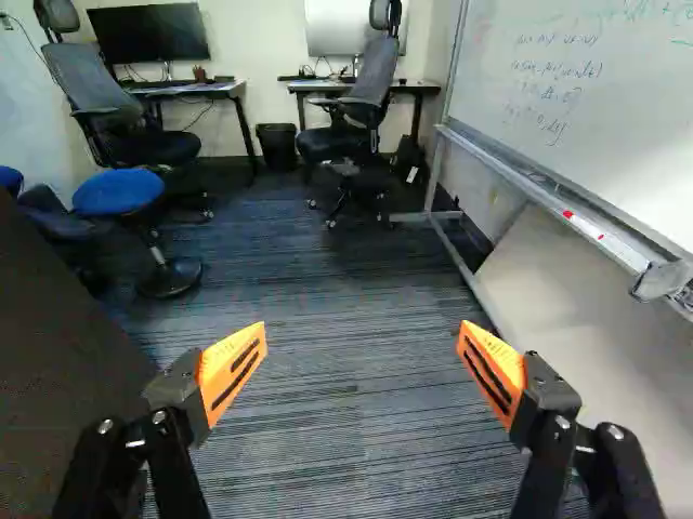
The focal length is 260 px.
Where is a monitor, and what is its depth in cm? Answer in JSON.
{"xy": [167, 31], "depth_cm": 195.3}
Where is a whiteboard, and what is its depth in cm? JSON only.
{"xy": [578, 83], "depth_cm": 64.7}
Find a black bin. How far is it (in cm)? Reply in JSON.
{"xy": [277, 135], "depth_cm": 241.9}
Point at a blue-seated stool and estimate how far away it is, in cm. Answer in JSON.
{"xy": [116, 194], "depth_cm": 102.8}
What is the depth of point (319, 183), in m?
2.432
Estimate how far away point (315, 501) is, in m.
0.748
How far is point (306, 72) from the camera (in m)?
2.281
